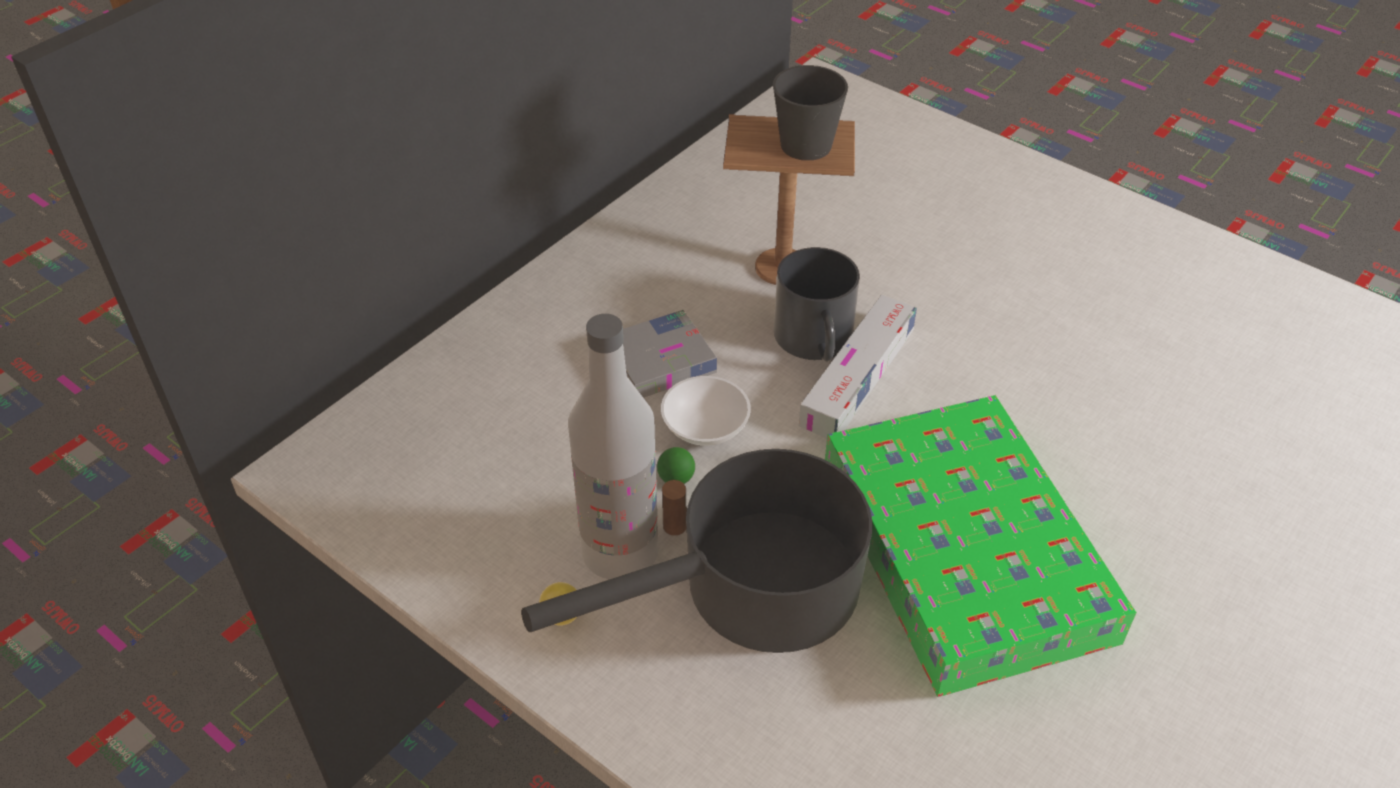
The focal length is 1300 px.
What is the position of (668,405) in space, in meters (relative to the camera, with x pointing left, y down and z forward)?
(0.034, 0.012, 1.385)

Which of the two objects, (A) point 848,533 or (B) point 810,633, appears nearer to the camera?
(B) point 810,633

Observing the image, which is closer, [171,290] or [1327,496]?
[171,290]

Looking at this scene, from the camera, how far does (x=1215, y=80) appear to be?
3228 mm

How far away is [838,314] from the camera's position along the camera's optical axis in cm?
141.9

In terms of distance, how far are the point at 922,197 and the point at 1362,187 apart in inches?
69.22

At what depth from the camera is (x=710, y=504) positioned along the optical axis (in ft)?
4.11

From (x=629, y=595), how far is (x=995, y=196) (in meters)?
0.82

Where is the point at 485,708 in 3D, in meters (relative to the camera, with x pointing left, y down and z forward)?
(0.332, 0.487, 2.011)

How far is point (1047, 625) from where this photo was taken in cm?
115.5

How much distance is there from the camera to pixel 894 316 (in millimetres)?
1461

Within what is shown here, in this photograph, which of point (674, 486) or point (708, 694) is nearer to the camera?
point (708, 694)

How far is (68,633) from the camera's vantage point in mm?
2103

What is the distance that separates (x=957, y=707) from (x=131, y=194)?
86.2 centimetres

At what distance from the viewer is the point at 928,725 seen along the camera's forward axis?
45.13 inches

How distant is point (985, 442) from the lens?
1305 millimetres

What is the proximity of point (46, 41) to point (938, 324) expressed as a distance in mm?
946

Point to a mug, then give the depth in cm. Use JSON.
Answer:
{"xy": [815, 318], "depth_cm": 141.7}
